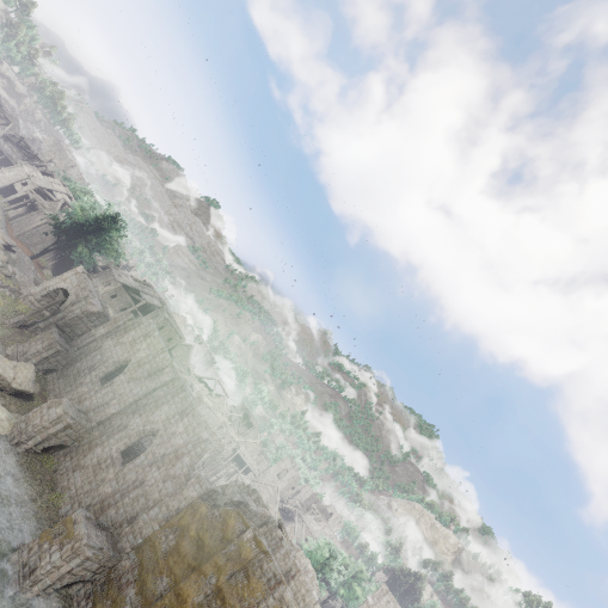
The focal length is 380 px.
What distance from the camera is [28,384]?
29.2 meters

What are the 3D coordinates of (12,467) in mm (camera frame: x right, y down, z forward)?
(-17922, 10190, 24356)

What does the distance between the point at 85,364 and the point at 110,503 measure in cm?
1385

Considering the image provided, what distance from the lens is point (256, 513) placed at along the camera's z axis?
27.9 m

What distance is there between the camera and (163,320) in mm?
52314

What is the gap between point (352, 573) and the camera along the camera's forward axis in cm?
5218

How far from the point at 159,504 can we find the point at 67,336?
76.9 ft

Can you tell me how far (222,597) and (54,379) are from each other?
23846 mm

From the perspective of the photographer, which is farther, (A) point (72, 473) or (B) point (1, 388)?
(B) point (1, 388)

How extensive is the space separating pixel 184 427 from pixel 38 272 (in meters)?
41.2

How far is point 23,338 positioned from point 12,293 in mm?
7708

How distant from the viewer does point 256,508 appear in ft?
92.2

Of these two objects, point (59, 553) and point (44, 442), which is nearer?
point (59, 553)

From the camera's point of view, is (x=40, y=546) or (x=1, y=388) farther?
(x=1, y=388)

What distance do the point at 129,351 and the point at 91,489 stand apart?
38.5 feet

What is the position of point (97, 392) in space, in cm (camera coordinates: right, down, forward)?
(-1636, 715, 3122)

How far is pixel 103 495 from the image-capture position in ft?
80.6

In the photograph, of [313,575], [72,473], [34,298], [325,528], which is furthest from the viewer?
[325,528]

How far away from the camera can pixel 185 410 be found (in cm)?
2790

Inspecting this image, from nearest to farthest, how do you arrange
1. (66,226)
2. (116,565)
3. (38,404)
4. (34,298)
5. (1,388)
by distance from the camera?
(116,565)
(1,388)
(38,404)
(34,298)
(66,226)

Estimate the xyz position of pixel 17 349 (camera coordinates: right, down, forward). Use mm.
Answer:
(-23583, 3875, 32926)

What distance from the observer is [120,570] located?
21076 millimetres

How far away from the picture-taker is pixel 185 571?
20127mm
